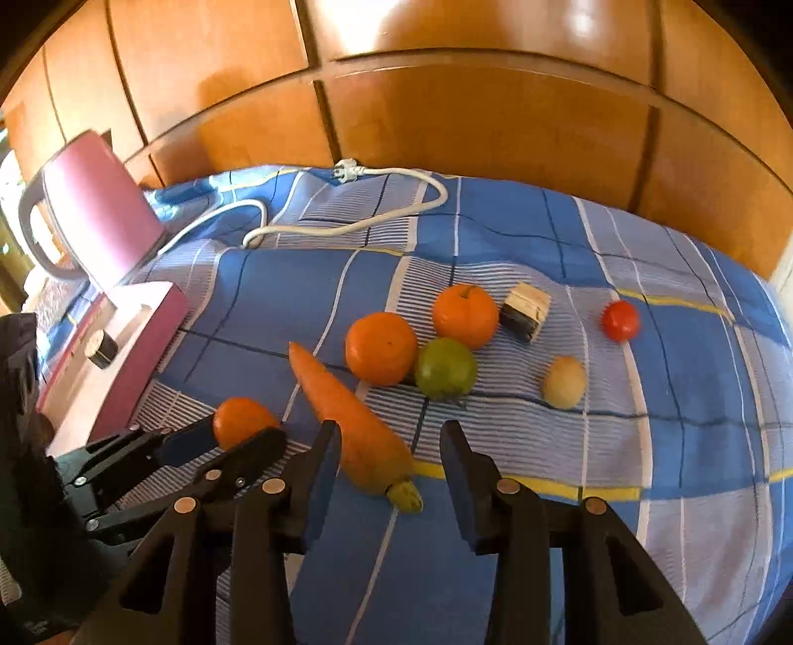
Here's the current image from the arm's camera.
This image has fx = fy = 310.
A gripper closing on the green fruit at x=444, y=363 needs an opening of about three centimetres.
